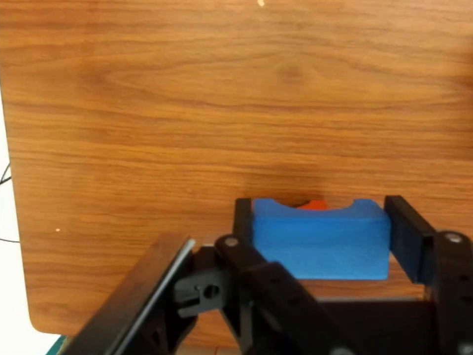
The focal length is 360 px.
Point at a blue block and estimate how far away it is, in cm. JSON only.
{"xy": [329, 244], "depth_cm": 15.6}
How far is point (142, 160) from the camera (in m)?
0.27
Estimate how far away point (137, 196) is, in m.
0.28
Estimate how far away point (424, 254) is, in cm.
12.8
